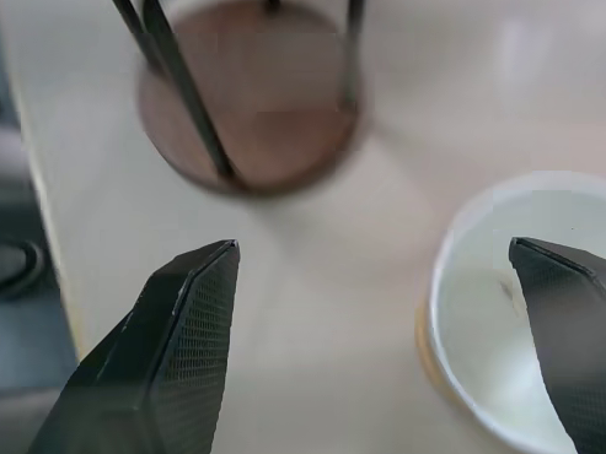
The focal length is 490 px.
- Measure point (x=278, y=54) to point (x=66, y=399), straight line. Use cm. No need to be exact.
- about 20cm
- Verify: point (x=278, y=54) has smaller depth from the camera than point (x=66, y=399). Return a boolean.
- false
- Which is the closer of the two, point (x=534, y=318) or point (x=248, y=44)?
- point (x=534, y=318)
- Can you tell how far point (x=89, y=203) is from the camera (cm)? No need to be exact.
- about 22cm
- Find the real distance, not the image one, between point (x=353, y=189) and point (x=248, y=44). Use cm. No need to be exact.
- about 9cm
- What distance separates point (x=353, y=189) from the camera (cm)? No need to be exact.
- about 22cm
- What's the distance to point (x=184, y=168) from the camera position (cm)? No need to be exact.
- about 22cm
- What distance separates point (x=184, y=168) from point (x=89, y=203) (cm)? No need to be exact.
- about 5cm
